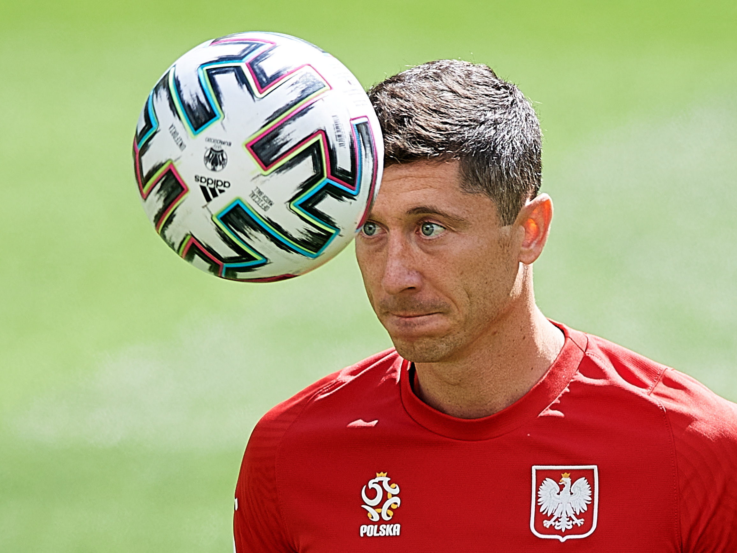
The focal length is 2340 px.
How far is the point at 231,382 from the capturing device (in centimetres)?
1729

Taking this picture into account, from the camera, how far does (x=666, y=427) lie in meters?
6.59

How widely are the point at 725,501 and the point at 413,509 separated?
3.09 feet

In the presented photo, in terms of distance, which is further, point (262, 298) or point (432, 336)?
point (262, 298)

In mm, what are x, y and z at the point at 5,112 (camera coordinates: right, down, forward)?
(-3953, -1782, 25404)

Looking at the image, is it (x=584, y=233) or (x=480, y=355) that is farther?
(x=584, y=233)

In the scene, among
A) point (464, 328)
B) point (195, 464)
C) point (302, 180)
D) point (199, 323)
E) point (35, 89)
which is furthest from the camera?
point (35, 89)

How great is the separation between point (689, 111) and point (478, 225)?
60.5 ft

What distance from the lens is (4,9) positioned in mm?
29495

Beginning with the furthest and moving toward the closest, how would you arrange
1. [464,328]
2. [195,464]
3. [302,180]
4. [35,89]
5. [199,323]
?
[35,89] > [199,323] > [195,464] > [464,328] > [302,180]

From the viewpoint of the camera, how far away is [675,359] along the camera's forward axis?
17339 mm

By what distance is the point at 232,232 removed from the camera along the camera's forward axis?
5.47 m

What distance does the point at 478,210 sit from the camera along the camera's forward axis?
6376mm

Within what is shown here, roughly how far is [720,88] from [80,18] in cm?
832

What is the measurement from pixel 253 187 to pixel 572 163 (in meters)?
17.9

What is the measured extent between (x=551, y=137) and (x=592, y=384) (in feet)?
56.5

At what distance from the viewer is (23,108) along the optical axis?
2553cm

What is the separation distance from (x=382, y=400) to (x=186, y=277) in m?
13.1

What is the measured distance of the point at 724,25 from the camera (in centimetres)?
2858

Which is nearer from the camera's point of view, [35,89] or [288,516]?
[288,516]

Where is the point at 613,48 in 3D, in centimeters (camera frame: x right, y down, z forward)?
(287, -267, 2737)

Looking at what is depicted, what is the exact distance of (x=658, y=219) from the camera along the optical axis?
21.4m

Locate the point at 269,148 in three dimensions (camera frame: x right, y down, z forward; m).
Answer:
(-0.23, -0.29, 5.32)
